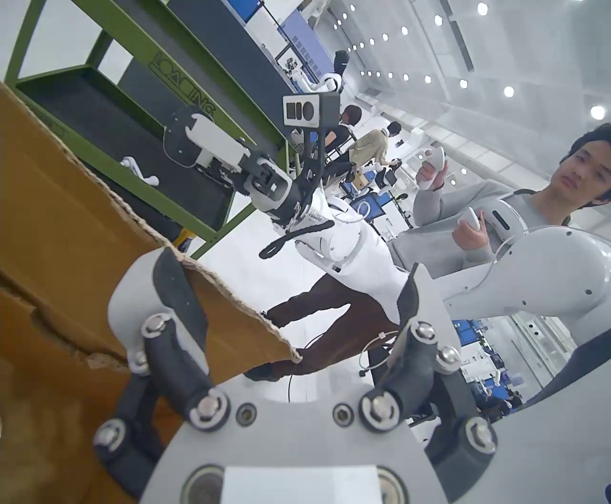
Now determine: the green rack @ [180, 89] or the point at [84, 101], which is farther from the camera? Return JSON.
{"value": "point at [84, 101]"}
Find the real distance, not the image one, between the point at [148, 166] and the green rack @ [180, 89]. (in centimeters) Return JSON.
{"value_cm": 34.2}
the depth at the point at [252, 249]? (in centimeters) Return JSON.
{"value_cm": 176.2}
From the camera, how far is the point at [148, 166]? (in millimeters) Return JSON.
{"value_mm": 736}
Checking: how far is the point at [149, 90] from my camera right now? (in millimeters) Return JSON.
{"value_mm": 931}
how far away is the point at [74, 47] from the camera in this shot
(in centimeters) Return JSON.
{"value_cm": 129.0}
